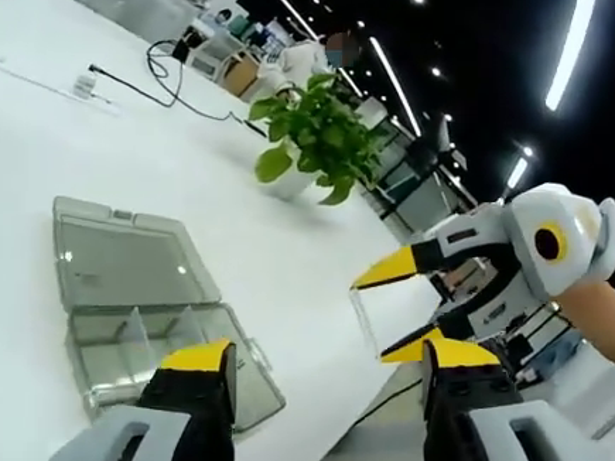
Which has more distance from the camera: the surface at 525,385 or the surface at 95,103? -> surface at 525,385
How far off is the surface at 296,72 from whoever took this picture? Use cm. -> 139.1
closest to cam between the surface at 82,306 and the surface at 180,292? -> surface at 82,306
